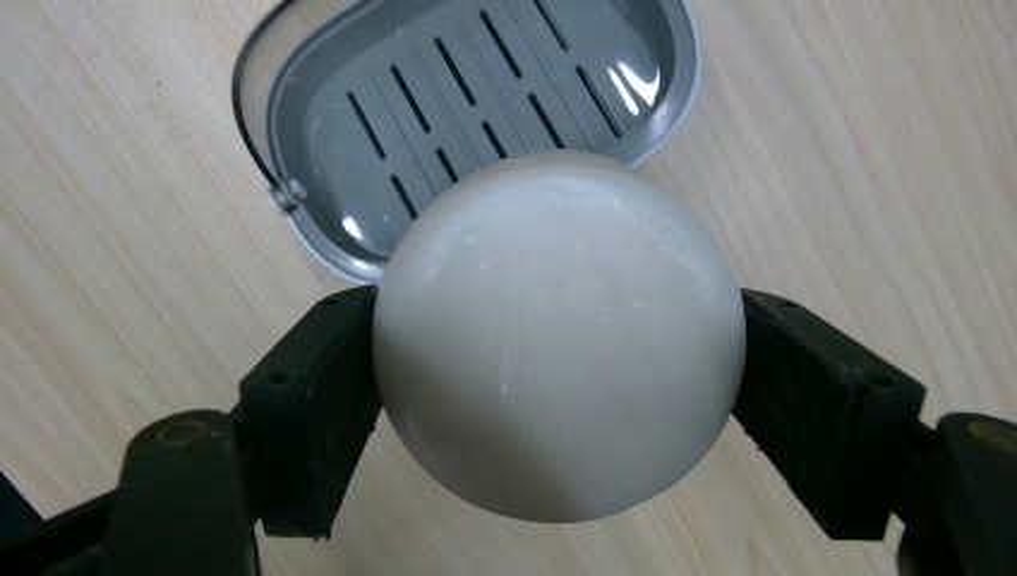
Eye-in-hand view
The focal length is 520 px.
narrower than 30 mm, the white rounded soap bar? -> No
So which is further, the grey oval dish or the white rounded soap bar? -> The grey oval dish
